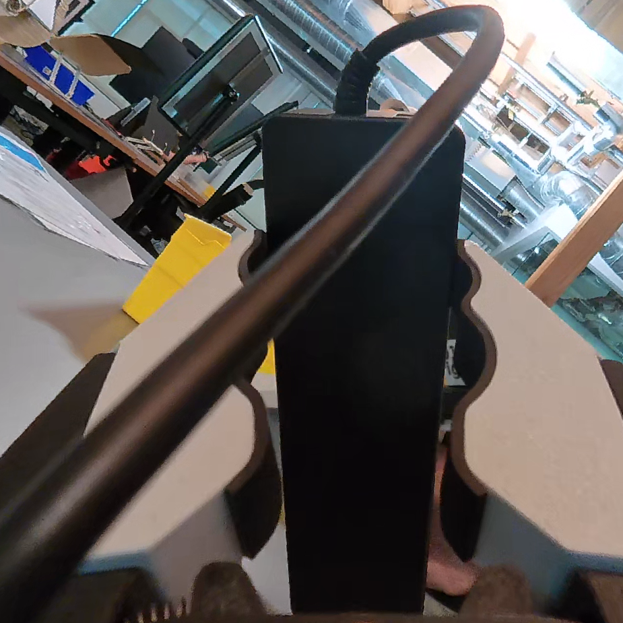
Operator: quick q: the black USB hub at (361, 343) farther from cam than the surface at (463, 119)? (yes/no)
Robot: no
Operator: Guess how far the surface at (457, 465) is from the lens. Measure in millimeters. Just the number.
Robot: 72
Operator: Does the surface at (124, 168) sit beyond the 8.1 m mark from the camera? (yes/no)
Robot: no
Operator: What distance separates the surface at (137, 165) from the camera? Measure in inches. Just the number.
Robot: 137.4
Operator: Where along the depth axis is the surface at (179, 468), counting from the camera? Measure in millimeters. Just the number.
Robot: 76
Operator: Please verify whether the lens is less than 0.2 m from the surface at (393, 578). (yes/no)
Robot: yes
